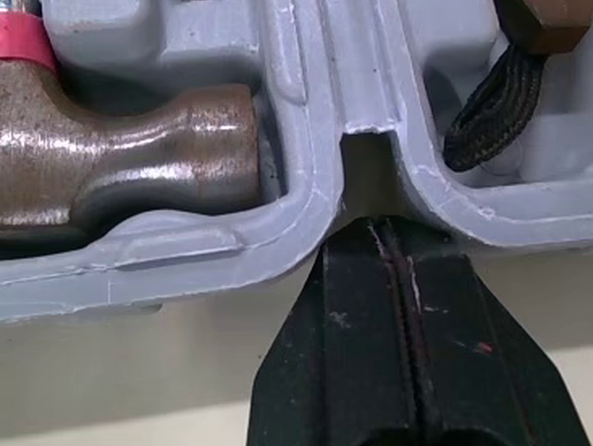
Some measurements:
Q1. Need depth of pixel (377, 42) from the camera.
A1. 9.0 centimetres

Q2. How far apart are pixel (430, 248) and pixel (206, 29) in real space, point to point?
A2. 4.7 centimetres

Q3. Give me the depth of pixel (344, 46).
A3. 9.0 centimetres

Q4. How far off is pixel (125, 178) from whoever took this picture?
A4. 8.4 centimetres

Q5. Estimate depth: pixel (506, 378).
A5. 6.3 centimetres

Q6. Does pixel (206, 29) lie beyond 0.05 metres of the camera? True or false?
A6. True

